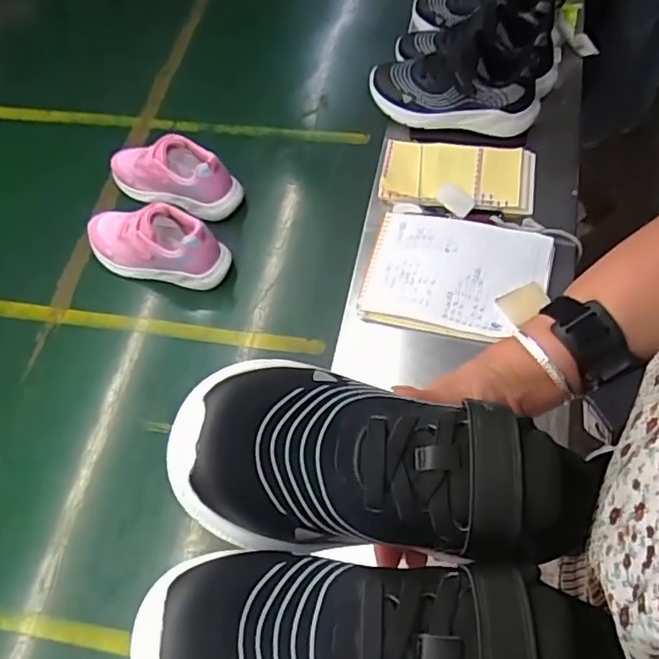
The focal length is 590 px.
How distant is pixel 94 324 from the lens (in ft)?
2.533

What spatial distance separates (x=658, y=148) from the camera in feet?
5.356

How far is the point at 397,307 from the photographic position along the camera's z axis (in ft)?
2.220

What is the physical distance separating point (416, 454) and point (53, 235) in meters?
0.862

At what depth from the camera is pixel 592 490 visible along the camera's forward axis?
0.288 m

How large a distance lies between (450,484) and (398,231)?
0.520m

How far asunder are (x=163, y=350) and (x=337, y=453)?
0.534m

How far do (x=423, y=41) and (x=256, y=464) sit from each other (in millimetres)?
772

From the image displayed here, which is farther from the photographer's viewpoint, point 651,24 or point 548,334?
point 651,24

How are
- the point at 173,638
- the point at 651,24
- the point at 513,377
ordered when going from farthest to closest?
1. the point at 651,24
2. the point at 513,377
3. the point at 173,638

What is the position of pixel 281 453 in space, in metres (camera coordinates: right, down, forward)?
(-0.020, 0.052, 0.243)

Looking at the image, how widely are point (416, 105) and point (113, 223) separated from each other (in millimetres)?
424

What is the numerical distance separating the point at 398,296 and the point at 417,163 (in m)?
0.228

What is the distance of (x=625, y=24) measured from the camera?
1144mm

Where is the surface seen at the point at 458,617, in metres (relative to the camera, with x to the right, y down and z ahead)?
(0.051, 0.114, 0.222)

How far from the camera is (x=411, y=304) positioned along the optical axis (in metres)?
0.676

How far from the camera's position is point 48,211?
38.44 inches

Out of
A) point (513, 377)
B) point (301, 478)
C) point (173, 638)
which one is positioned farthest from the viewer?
point (513, 377)

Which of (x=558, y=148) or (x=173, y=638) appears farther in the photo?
(x=558, y=148)

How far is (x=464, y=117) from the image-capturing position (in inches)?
30.55

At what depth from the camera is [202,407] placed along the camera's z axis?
24.1 centimetres

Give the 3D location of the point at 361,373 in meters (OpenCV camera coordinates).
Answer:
(0.040, 0.053, 0.706)

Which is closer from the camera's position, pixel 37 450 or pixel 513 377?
pixel 513 377
